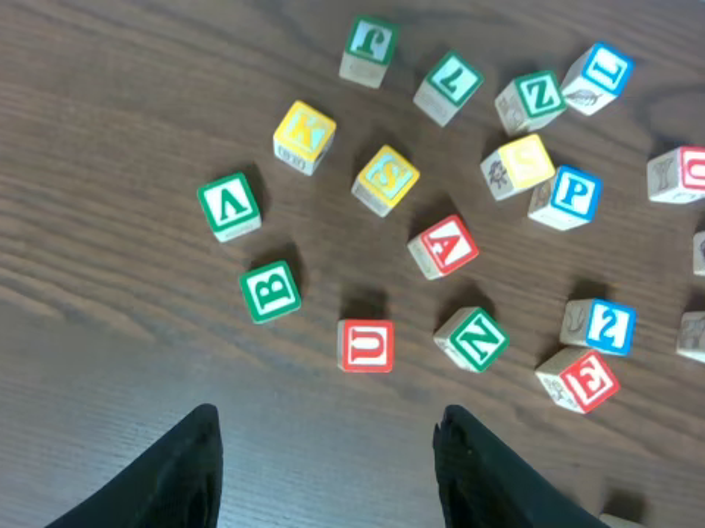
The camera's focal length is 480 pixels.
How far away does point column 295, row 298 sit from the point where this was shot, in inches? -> about 11.1 in
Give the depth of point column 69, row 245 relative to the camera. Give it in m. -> about 0.296 m
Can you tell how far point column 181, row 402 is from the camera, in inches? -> about 11.6 in
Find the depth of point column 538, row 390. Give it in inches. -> about 12.9 in
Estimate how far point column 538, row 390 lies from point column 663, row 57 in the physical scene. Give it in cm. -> about 27.3 cm
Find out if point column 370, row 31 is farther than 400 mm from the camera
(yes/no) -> no
